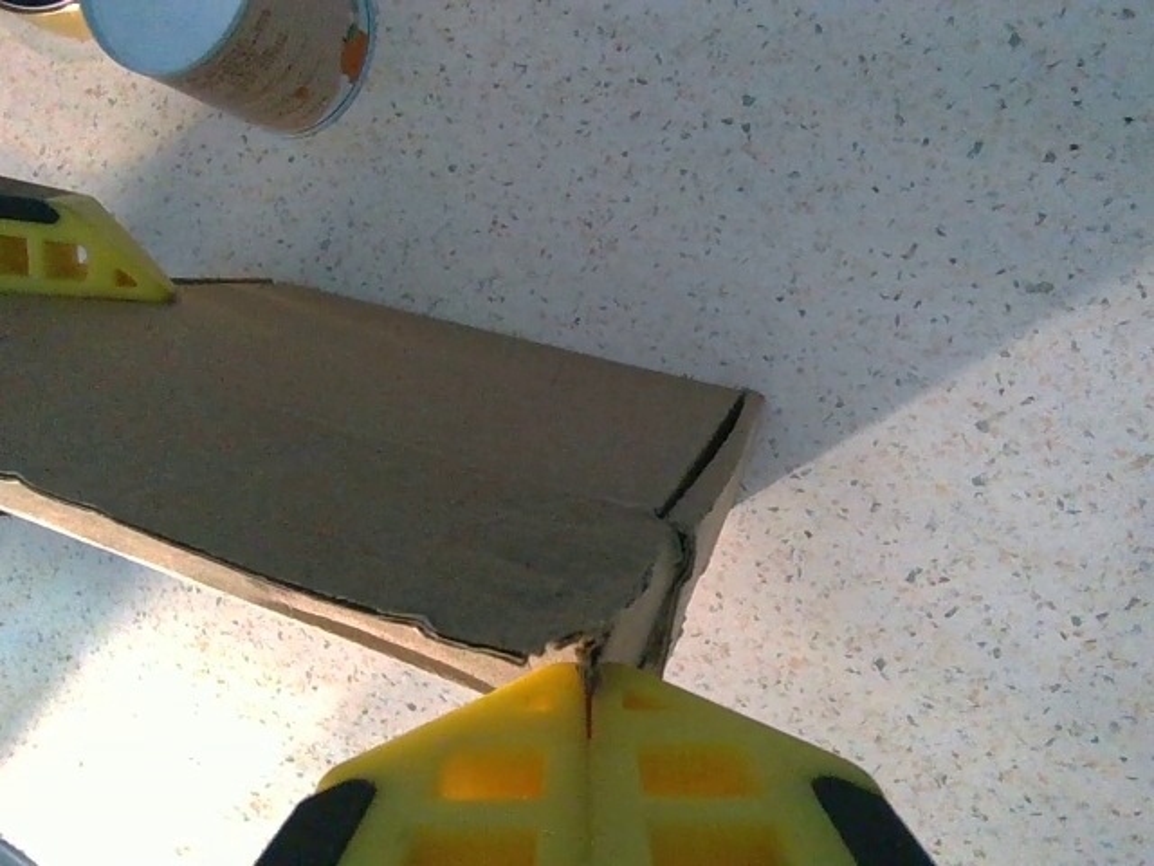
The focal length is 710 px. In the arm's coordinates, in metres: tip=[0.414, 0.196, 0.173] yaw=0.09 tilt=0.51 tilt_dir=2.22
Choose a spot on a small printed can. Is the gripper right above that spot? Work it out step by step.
Small printed can: pixel (282, 64)
Going straight down, the gripper lands at: (719, 522)
Offset right in the image ~ -0.144 m
Offset up in the image ~ 0.161 m
Image right, in the arm's axes = (cos(yaw), sin(yaw)) = (cos(0.09), sin(0.09)) = (0.996, 0.090)
Image up, in the arm's axes = (-sin(yaw), cos(yaw)) = (-0.090, 0.996)
Move = offset right * image right + offset up * image up = -0.144 * (0.996, 0.090) + 0.161 * (-0.090, 0.996) = (-0.158, 0.147) m
Goal = tip + move = (0.414, 0.196) + (-0.158, 0.147) = (0.256, 0.343) m
Length of the move = sqrt((-0.158)**2 + 0.147**2) = 0.216 m
Lined up (within 0.02 m)? 0.216 >= 0.02, so no
